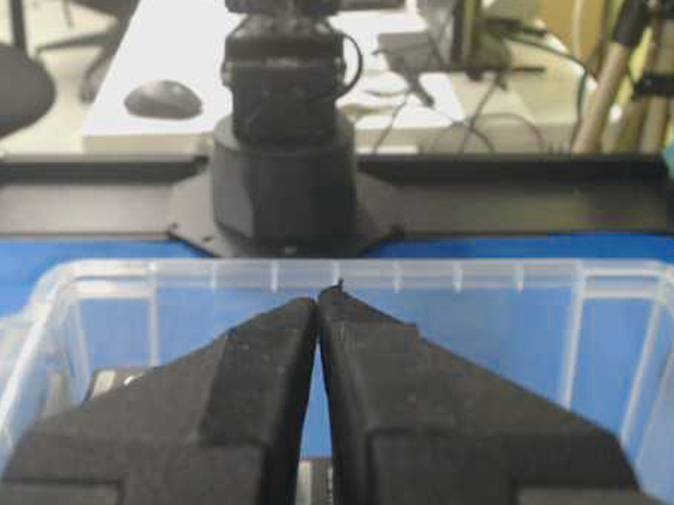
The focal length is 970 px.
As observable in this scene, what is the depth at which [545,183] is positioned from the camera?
0.94 meters

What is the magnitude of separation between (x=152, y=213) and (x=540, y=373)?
0.45 metres

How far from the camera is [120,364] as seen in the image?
0.49 metres

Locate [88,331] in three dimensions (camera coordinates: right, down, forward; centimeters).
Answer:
(-12.4, 3.9, 47.8)

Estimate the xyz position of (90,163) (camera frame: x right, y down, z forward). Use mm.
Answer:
(-234, -85, 913)

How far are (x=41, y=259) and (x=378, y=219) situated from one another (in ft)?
0.91

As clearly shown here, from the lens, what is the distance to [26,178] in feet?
3.00

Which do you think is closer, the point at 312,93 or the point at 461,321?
the point at 461,321

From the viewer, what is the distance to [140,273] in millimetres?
468

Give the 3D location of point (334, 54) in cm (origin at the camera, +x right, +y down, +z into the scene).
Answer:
(-0.2, -13.9, 68.8)

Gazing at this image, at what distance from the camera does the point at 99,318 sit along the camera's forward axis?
477 mm

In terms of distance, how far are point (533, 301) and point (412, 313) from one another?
0.06 metres

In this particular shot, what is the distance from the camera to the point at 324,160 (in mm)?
731

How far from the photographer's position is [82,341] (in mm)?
476

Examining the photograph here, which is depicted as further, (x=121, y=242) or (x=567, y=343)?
(x=121, y=242)

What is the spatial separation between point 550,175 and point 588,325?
477 mm

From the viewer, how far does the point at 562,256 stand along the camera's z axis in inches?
31.72

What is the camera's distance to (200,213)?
0.80 meters

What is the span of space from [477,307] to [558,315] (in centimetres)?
4.0

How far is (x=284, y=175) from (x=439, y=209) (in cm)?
20.0
